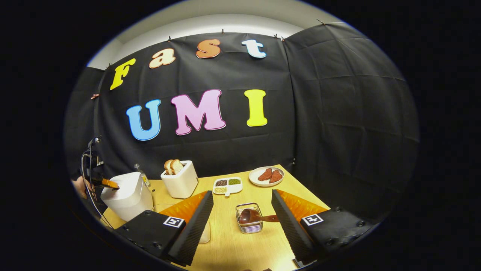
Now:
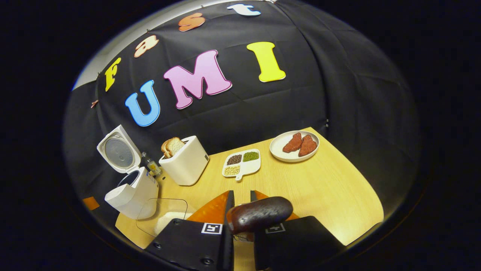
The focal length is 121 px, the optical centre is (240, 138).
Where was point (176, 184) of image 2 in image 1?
[169, 196]
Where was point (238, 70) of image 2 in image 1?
[233, 113]
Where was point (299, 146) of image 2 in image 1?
[270, 177]
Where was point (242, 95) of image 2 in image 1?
[231, 135]
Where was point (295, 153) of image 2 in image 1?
[267, 181]
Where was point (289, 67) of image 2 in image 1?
[271, 115]
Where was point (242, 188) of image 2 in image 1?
[229, 202]
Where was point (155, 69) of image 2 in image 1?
[165, 89]
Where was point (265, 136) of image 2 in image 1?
[243, 169]
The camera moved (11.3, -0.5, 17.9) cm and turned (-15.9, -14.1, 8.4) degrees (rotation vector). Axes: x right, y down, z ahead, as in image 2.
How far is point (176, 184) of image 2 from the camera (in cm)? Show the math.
Same point in image 1: (169, 196)
Lens distortion: too large to triangulate
Depth by eye: about 49.6 cm
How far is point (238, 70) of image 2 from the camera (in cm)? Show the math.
Same point in image 1: (233, 113)
Lens distortion: too large to triangulate
Depth by eye: about 57.4 cm
